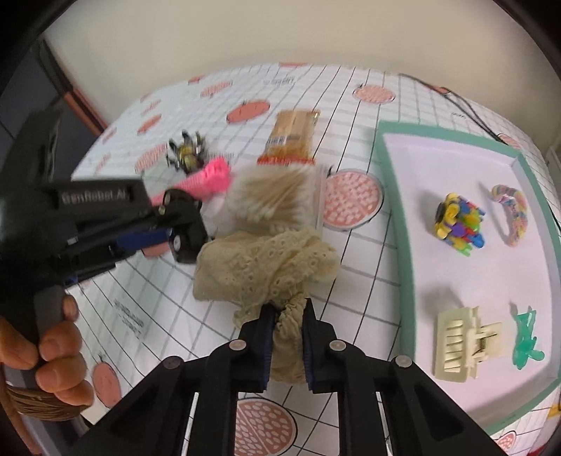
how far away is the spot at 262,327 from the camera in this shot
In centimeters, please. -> The camera is 9.0 cm from the spot at 262,327.
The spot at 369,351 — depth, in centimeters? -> It's roughly 12.9 cm from the lens.
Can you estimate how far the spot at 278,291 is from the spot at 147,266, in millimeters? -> Straight line: 174 mm.
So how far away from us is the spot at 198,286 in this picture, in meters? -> 0.131 m or so.
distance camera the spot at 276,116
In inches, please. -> Around 10.1 in.
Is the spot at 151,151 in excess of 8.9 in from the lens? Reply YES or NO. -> YES
